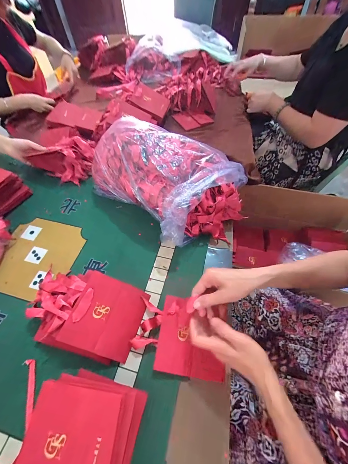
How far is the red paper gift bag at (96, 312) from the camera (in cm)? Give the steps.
Edges: (118, 280), (89, 353)
Real size ≈ 16.1 cm
Size in pixels = √((118 − 89)² + (353 − 280)²) = 79 px
Focal length ≈ 200 px
Distance = focal length × real size / size in pixels = 200 × 16.1 / 79 = 40.8 cm
